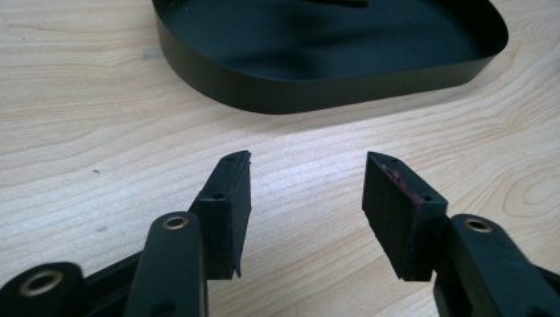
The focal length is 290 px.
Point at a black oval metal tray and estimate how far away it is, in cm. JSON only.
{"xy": [279, 56], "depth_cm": 21.2}
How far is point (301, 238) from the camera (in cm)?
14.6
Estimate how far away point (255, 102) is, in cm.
17.3
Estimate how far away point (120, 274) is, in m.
0.06
